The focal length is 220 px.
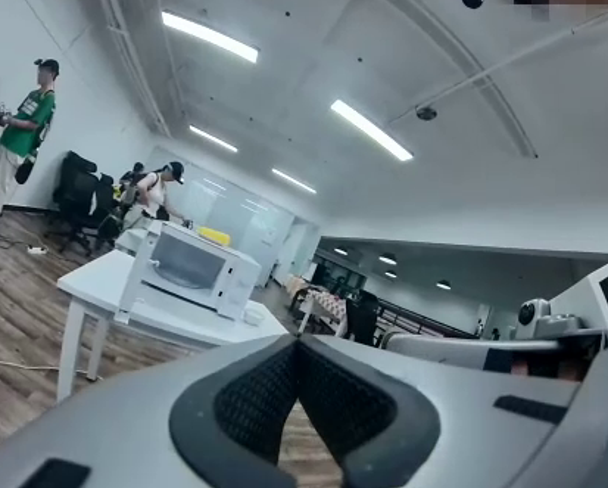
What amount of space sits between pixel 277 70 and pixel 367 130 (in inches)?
79.05

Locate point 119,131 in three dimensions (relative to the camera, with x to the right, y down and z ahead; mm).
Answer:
(-3883, -2310, 3494)

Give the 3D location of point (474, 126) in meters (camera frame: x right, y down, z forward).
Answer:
(2.398, -1.594, 2.415)

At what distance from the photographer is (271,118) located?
462.2cm

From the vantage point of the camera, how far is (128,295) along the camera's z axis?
439mm

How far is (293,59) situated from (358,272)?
5469 millimetres

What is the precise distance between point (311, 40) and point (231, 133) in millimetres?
3843

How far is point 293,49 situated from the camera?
2.488 meters

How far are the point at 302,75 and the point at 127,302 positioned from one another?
381.7 centimetres

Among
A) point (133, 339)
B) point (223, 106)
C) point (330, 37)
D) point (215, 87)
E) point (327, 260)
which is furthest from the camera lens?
point (327, 260)

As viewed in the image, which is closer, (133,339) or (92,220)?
(133,339)

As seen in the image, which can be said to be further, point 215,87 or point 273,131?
point 273,131

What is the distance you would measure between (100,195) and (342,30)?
4.161 metres

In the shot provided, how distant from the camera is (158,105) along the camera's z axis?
158.60 inches

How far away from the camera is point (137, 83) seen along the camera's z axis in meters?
2.989

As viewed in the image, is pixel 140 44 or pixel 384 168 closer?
pixel 140 44

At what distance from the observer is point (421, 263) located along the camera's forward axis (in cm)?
571.5

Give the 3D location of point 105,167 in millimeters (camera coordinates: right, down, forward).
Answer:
(-4217, -1564, 3560)

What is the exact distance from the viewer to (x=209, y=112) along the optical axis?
196.38 inches

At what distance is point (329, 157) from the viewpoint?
530.6 centimetres

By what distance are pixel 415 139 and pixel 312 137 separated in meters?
2.337

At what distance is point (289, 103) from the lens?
387.7cm

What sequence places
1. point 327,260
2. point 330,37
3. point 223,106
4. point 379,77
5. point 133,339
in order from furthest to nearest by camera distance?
1. point 327,260
2. point 223,106
3. point 379,77
4. point 330,37
5. point 133,339
